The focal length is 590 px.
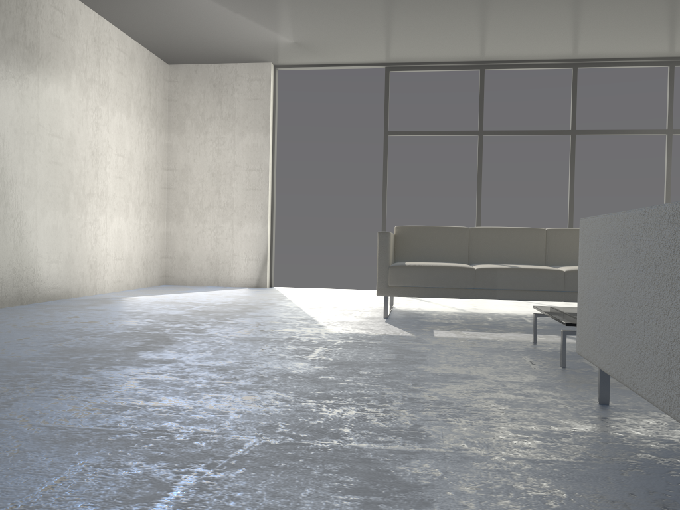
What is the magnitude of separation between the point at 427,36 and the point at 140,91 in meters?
2.94

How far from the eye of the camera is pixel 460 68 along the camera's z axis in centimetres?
640

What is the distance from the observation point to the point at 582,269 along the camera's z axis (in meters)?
1.85

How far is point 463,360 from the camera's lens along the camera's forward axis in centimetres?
257

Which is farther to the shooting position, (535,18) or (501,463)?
(535,18)

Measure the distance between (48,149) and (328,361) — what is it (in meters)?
3.31

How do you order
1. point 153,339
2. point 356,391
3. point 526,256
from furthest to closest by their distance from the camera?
point 526,256
point 153,339
point 356,391

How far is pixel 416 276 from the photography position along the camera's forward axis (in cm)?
395

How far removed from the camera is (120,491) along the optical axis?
45.2 inches

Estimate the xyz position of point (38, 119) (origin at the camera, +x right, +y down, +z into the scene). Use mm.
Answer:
(-2281, -1023, 4460)

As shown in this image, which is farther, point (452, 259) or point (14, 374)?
point (452, 259)

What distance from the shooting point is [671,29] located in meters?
5.30

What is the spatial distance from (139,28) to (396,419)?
201 inches

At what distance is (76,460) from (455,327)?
268 cm

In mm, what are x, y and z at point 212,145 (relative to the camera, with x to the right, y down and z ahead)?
(-1430, -1229, 6624)

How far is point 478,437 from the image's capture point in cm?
153

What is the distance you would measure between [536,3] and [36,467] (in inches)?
193

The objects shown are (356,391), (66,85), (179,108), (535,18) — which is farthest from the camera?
(179,108)

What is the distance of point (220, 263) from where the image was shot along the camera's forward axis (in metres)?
6.63

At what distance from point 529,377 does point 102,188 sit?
4387 mm

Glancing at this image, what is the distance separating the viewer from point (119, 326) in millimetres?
3368

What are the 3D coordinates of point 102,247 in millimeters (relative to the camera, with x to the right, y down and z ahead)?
(-2174, -70, 5394)

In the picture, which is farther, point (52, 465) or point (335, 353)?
point (335, 353)
